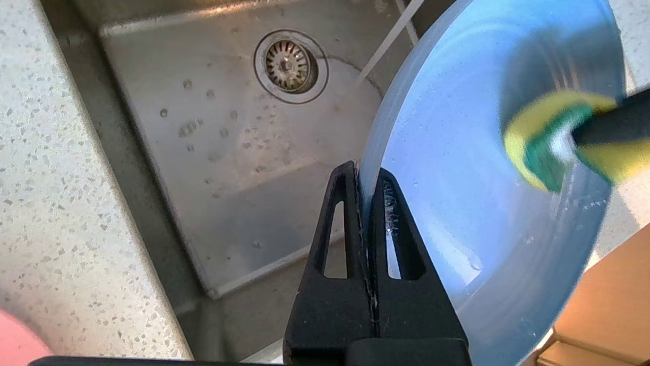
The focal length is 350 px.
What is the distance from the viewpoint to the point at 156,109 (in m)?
0.456

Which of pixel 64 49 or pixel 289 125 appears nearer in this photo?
pixel 64 49

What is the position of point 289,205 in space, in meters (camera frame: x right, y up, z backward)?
(-0.052, -0.033, -0.506)

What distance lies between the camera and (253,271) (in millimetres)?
474

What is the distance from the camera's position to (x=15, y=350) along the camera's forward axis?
199mm

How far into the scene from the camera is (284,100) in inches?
20.68

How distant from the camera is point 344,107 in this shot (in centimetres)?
56.4

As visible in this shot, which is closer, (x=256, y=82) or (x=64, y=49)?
(x=64, y=49)

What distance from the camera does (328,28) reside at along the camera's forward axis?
1.873 feet

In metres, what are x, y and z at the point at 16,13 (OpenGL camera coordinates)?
(-0.207, 0.114, -0.233)

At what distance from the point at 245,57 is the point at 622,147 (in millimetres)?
465

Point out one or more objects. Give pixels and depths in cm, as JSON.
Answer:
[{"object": "sink", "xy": [207, 170], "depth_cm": 47.0}]

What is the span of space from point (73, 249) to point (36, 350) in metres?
0.061

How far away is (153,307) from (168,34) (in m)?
0.383

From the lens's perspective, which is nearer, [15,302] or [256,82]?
[15,302]

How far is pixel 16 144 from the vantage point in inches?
8.73

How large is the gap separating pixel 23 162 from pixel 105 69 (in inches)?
10.04

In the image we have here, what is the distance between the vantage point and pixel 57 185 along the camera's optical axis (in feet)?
0.747
